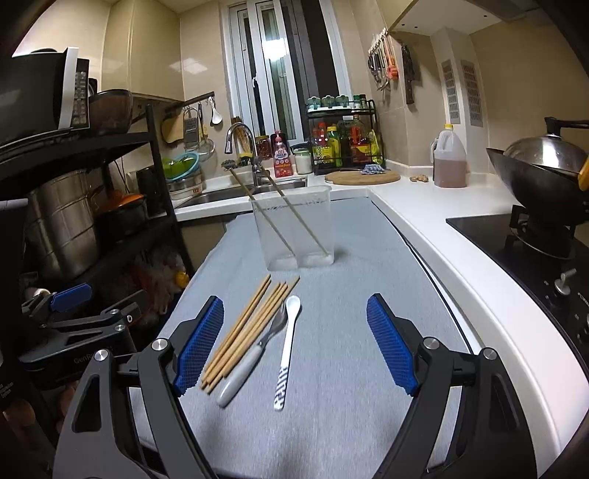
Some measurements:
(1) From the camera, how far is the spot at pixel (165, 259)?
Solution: 37.4 in
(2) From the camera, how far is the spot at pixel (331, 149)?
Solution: 45.1 in
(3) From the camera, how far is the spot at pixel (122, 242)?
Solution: 25.6 in
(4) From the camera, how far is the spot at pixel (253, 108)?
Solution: 52.0 in
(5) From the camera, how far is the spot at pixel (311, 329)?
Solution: 12.1 in
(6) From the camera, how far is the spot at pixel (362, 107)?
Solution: 42.5 in
